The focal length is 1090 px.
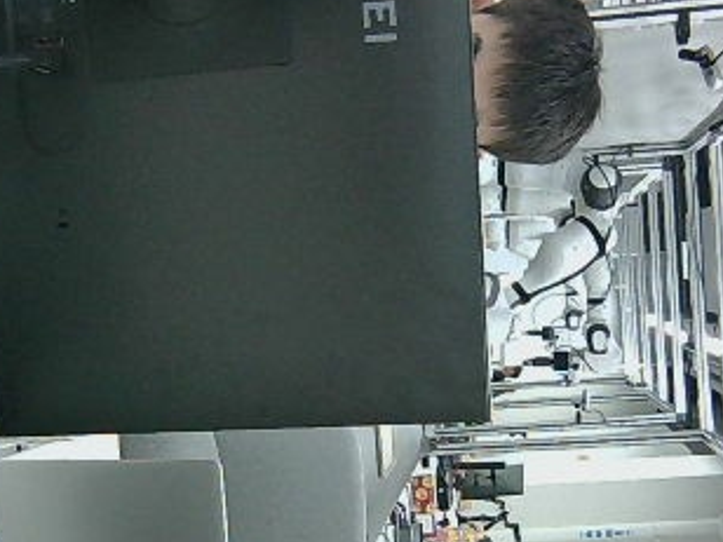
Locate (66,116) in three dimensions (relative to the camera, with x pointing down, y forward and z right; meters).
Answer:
(-0.095, 0.693, -0.183)

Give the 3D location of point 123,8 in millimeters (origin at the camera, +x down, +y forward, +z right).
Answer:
(-157, 678, -143)

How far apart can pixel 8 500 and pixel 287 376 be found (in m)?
0.264

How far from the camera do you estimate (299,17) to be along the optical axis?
0.660 meters

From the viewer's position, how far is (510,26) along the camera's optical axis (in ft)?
3.823

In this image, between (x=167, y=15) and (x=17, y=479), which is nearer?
(x=167, y=15)

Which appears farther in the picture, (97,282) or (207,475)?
(207,475)

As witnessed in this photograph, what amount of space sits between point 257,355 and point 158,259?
86 mm

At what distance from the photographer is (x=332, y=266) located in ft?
2.214

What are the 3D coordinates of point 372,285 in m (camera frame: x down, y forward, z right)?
(0.009, 0.673, 0.007)

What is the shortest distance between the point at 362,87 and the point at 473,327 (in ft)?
0.521

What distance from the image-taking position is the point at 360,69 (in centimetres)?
65.9

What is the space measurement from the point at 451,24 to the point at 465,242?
127 millimetres

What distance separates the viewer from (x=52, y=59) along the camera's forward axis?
0.689m

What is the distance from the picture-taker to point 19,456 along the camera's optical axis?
0.873 meters

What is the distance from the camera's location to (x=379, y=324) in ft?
2.221

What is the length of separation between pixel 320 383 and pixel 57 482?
0.801 feet

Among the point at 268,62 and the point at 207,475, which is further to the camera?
the point at 207,475

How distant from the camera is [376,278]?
672mm

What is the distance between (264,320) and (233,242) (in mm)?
52

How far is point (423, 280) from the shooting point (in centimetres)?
66.9
